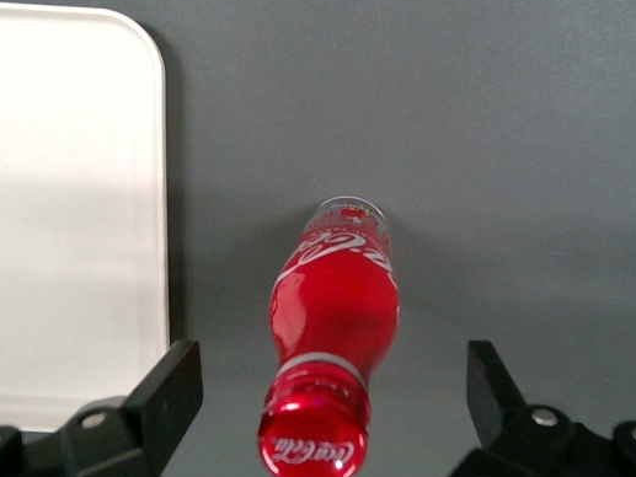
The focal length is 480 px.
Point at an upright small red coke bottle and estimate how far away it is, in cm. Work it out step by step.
Location: (331, 312)
Endpoints: (271, 336), (389, 346)
Apparent size = sqrt((389 - 271)^2 + (346 - 336)^2) = 118 px
Actual size: about 4.1 cm
Depth = focal length * actual size / apparent size = 480 * 4.1 / 118 = 16.7 cm
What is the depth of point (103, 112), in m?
0.275
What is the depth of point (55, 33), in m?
0.268
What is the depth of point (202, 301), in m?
0.297
